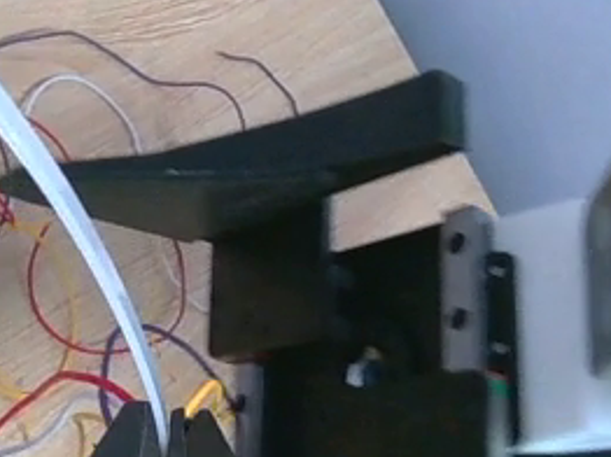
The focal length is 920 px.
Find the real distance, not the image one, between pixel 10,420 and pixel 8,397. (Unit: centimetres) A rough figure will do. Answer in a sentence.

The vector from pixel 10,420 to pixel 8,397 has a length of 1 cm.

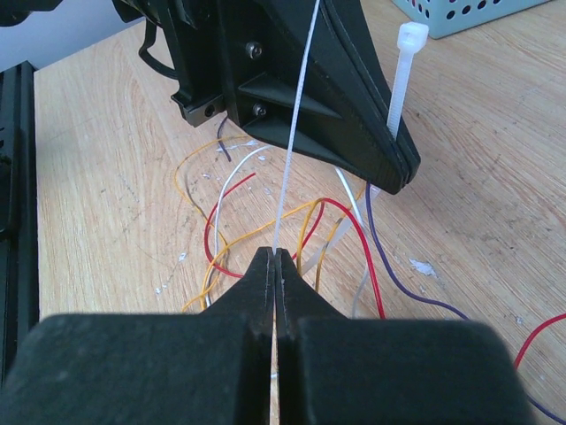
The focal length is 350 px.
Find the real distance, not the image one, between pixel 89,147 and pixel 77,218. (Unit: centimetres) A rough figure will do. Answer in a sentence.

The vector from pixel 89,147 to pixel 77,218 has a length of 10 cm.

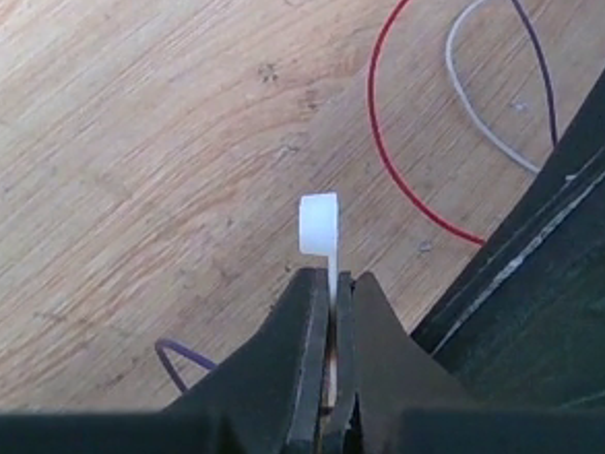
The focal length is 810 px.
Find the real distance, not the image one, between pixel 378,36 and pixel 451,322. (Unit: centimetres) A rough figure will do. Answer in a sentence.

The vector from pixel 378,36 to pixel 451,322 has a length of 20 cm.

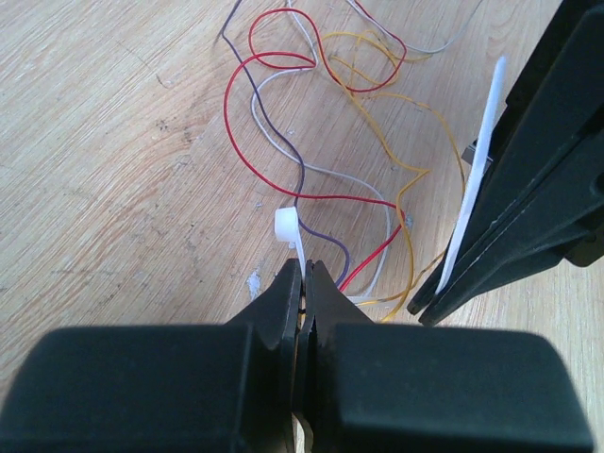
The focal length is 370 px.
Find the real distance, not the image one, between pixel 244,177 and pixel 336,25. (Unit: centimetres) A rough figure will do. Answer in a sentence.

The vector from pixel 244,177 to pixel 336,25 has a length of 20 cm.

